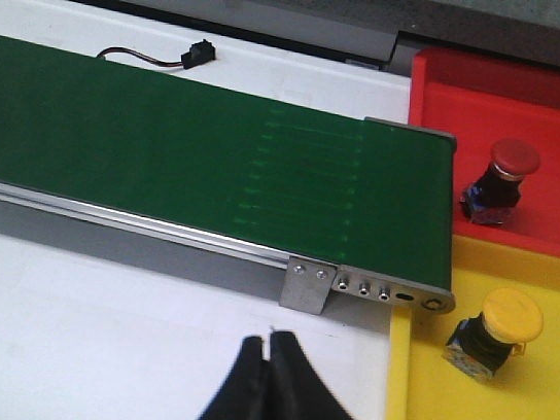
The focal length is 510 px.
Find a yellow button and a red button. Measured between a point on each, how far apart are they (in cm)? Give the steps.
Yellow button: at (513, 316), depth ≈ 31.8 cm
Red button: at (516, 156), depth ≈ 40.0 cm
Difference in the image plane ≈ 11.9 cm
Depth difference = 40.0 − 31.8 = 8.2 cm
Distance = √(difference in the image plane² + depth difference²) = √(11.9² + 8.2²) = 14.5 cm
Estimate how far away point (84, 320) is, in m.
0.377
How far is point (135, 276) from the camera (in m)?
0.401
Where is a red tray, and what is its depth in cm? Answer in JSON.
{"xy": [484, 100], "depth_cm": 56.0}
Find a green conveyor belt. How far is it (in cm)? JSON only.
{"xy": [314, 184], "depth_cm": 37.9}
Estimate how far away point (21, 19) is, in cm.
58.4
